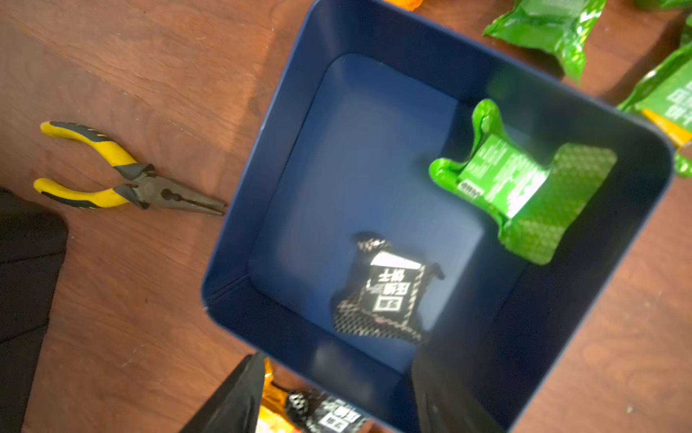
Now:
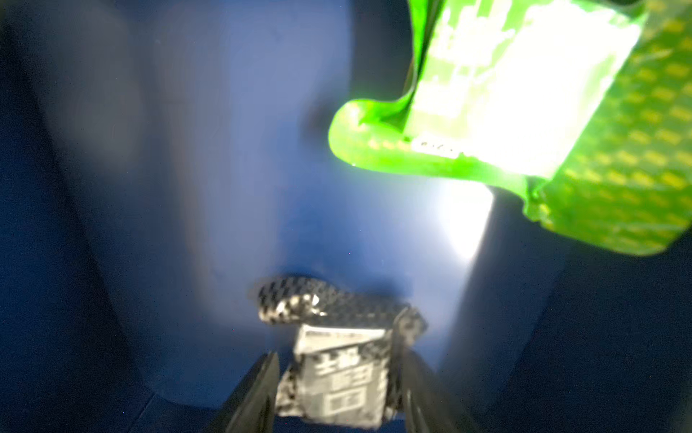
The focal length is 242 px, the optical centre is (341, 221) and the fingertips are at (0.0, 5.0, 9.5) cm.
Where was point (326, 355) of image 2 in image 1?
[386, 269]
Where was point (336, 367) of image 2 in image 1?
[390, 279]
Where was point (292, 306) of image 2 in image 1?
[374, 244]
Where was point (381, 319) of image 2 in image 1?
[420, 261]
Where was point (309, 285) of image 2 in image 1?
[384, 239]
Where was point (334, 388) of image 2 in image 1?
[385, 293]
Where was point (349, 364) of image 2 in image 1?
[397, 279]
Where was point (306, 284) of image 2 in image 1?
[383, 238]
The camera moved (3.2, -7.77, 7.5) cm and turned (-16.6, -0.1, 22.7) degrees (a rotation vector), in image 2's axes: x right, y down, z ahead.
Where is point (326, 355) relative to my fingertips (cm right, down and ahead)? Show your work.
Match in image 1: (386, 269)
Lens distortion: small
Without the rotation = (386, 269) rotated by (16.6, 0.1, -22.7) degrees = (387, 179)
Disparity in y = 179 - 355 = -176 px
Pixels from centre = 179 - 221 = -42 px
Depth = (focal length * move down - pixels from centre * move ahead) / disparity = (242 * (-7.77) - (-42) * 7.5) / (-176) = (-1880.34 - (-315)) / (-176) = -1565.34 / (-176) = 8.9 cm
Right of the camera ~ -0.6 cm
Down from the camera ~ 4.6 cm
From the fingertips = (right, down, depth) - fingertips = (-0.6, 4.6, 8.9) - (0.0, 5.0, 9.5) = (-0.6, -0.4, -0.6) cm
Is that point where the fingertips would close? yes
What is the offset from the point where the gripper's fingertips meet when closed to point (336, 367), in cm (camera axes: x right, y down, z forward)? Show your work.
Match in image 1: (390, 279)
Lens distortion: small
Without the rotation = (390, 279) rotated by (16.6, 0.1, -22.7) degrees = (394, 187)
Disparity in y = 187 - 367 = -180 px
Pixels from centre = 187 - 221 = -34 px
Depth = (focal length * move down - pixels from centre * move ahead) / disparity = (242 * (-7.77) - (-34) * 7.5) / (-180) = (-1880.34 - (-255)) / (-180) = -1625.34 / (-180) = 9.0 cm
Right of the camera ~ -0.2 cm
Down from the camera ~ 5.1 cm
From the fingertips = (right, down, depth) - fingertips = (-0.2, 5.1, 9.0) - (0.0, 5.0, 9.5) = (-0.2, 0.1, -0.5) cm
Is that point where the fingertips would close? yes
